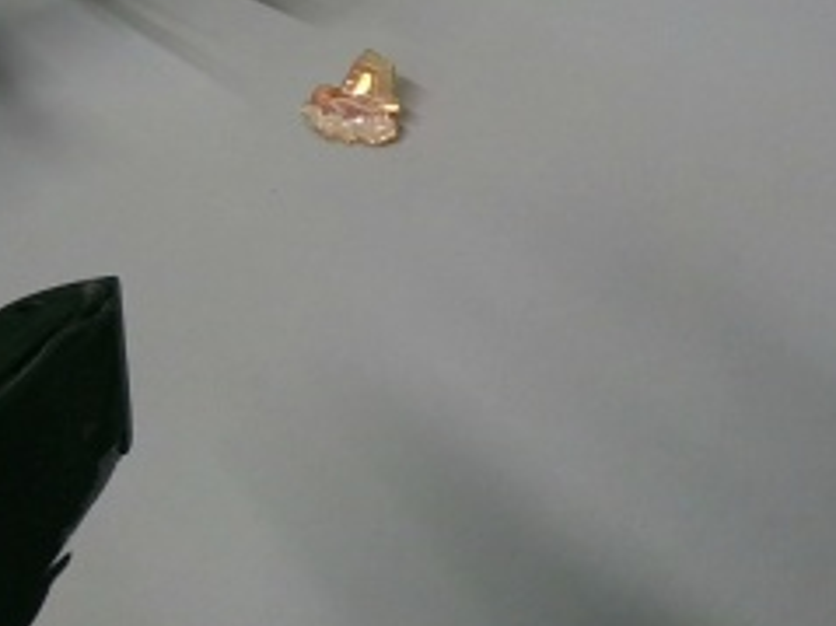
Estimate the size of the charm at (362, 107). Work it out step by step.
Real size ≈ 2.7 cm
Edge pixels: (326, 136), (393, 85)
Size in pixels = √((393 − 326)² + (136 − 85)²) = 84 px
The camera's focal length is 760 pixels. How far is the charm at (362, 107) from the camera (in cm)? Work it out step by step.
Depth = focal length × real size ÷ size in pixels = 760 × 2.7 ÷ 84 = 24.4 cm
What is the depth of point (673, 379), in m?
0.16
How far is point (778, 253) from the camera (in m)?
0.17
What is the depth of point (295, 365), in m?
0.20
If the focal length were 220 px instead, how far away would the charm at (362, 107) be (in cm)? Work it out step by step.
Depth = focal length × real size ÷ size in pixels = 220 × 2.7 ÷ 84 = 7.1 cm
